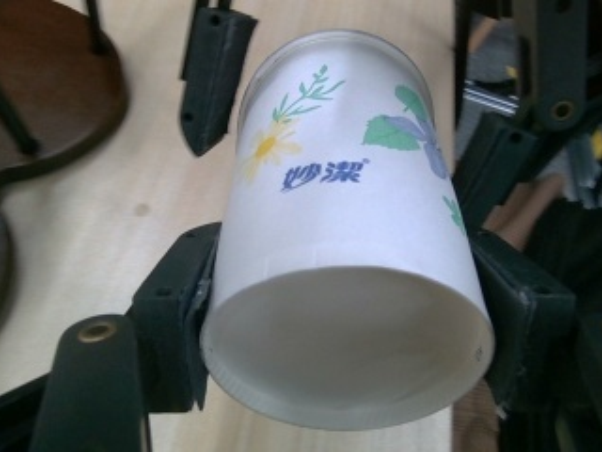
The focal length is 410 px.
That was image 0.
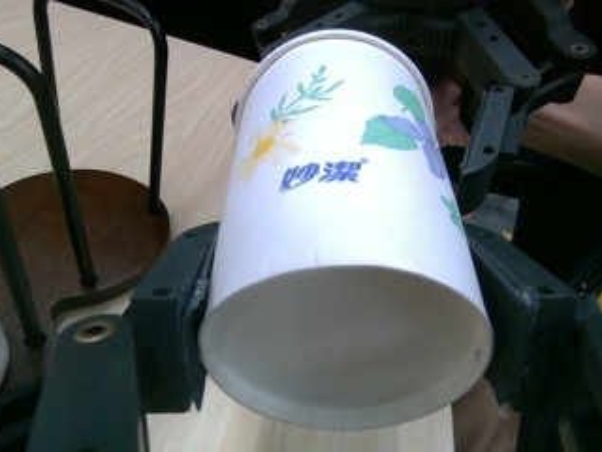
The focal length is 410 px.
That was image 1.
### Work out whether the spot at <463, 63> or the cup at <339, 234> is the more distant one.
The spot at <463, 63>

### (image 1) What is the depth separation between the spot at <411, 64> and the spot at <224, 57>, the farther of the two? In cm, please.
39.7 centimeters

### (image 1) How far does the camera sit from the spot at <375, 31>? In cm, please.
17.5 centimeters

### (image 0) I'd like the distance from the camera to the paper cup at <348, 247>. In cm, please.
6.0 centimeters

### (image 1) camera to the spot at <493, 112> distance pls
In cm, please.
13.1 centimeters

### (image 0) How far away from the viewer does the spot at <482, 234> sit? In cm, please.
8.7 centimeters

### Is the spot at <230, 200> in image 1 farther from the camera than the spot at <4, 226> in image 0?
No

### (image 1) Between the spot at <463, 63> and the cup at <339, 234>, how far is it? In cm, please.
13.8 centimeters

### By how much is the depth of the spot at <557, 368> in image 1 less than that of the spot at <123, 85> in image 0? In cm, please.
12.8 centimeters

